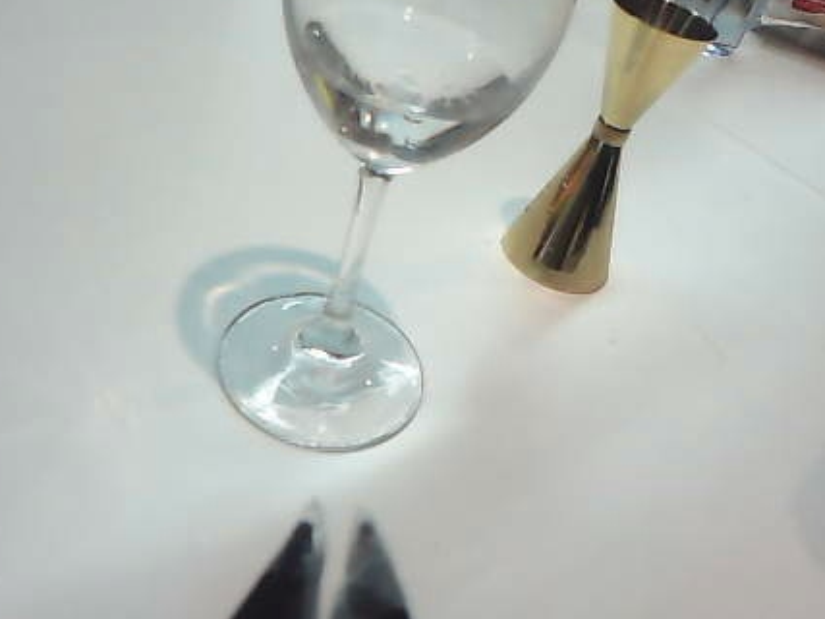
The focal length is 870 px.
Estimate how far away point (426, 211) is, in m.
0.416
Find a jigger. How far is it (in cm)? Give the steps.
Location: (555, 240)
Edge pixels: (543, 285), (673, 2)
Span in pixels = √((673 − 543)² + (285 − 2)²) = 311 px
Physical span ≈ 13.2 cm
Depth = focal length × physical span ÷ span in pixels = 870 × 13.2 ÷ 311 = 36.9 cm
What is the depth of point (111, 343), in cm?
29.9
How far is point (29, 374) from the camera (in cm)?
28.0
